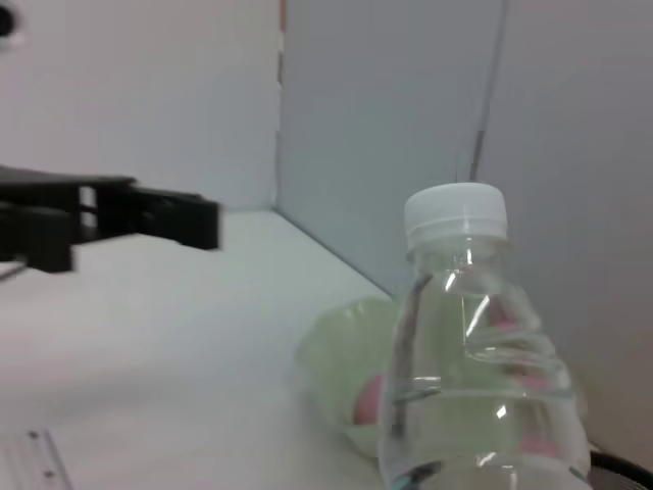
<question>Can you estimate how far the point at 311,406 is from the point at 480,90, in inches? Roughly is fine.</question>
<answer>That's roughly 12 inches.</answer>
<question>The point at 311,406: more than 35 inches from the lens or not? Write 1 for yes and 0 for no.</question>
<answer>0</answer>
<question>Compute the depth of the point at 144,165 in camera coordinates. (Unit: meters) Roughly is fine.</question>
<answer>Around 0.82 meters.</answer>
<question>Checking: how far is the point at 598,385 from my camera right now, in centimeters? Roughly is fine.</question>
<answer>About 49 centimeters from the camera.</answer>
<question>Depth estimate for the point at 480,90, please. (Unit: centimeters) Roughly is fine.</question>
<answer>Roughly 55 centimeters.</answer>
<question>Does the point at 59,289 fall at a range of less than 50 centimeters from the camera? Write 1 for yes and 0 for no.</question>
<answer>0</answer>
